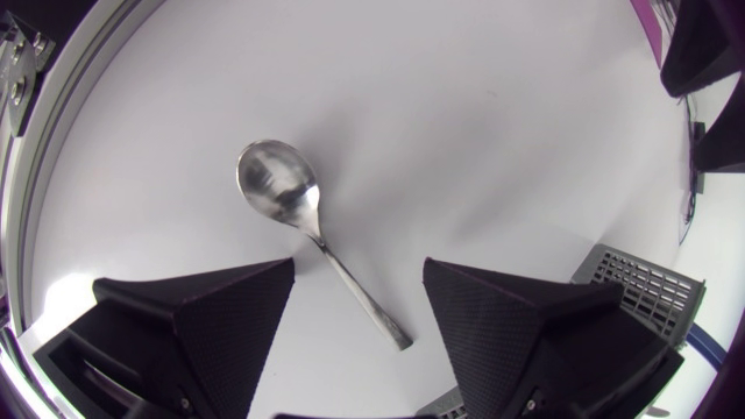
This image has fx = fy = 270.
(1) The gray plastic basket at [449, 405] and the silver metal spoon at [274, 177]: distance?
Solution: ~18.9 centimetres
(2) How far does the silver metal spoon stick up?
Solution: ~1.5 centimetres
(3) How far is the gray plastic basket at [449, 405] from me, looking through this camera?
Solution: ~13.8 centimetres
